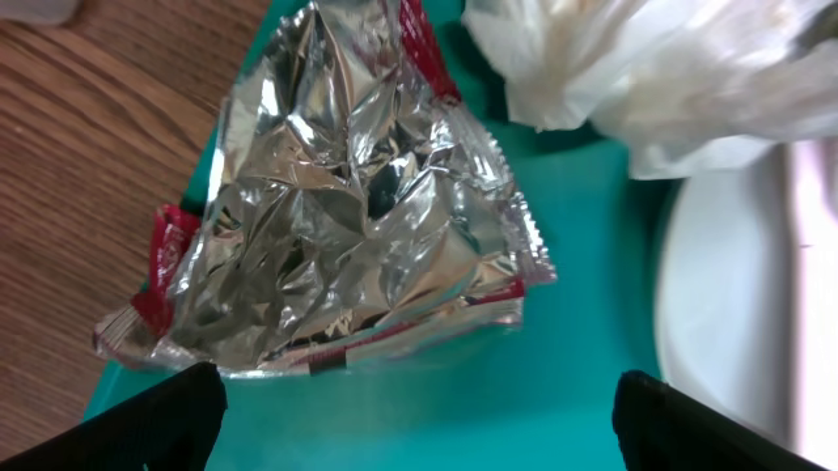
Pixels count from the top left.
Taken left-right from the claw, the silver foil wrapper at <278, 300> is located 4 centimeters left.
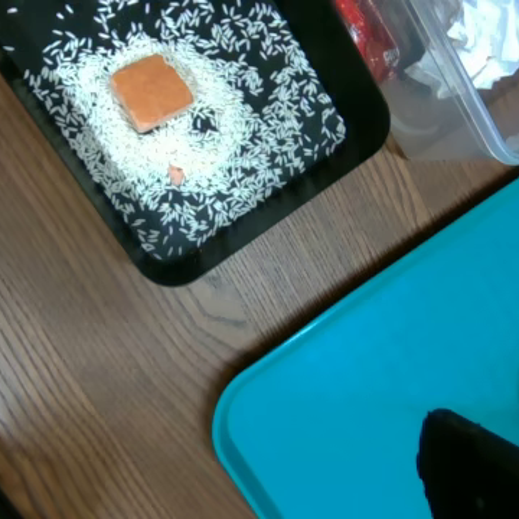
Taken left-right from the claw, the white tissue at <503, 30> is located 19 centimeters right.
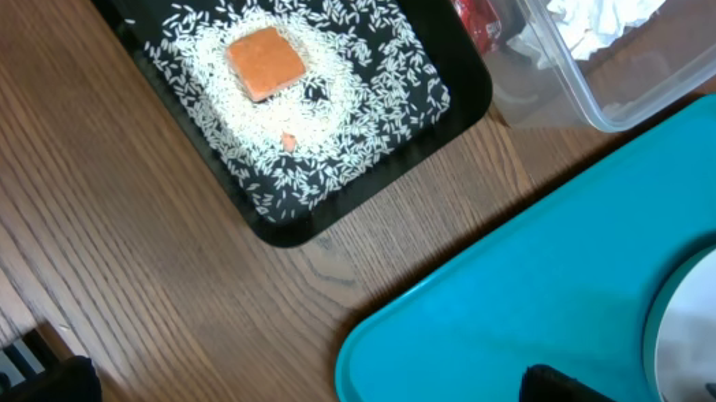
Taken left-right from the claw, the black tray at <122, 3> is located 12 centimeters left.
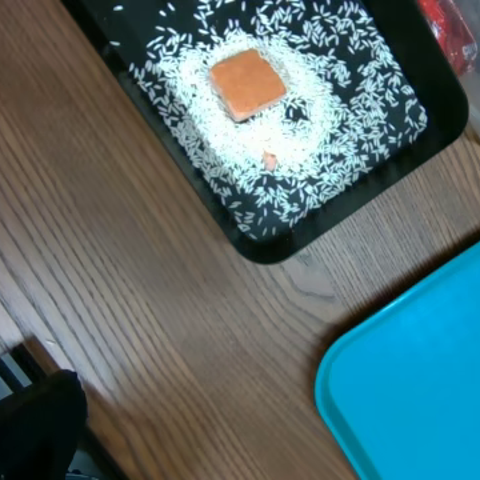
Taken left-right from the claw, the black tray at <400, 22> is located 8 centimeters right.
